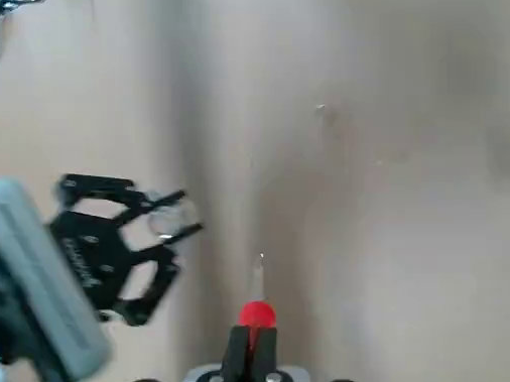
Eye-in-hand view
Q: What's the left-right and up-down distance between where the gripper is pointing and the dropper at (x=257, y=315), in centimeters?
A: right by 0.0 centimeters, up by 1.0 centimeters
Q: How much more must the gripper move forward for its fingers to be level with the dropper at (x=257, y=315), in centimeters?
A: 0.7 centimeters
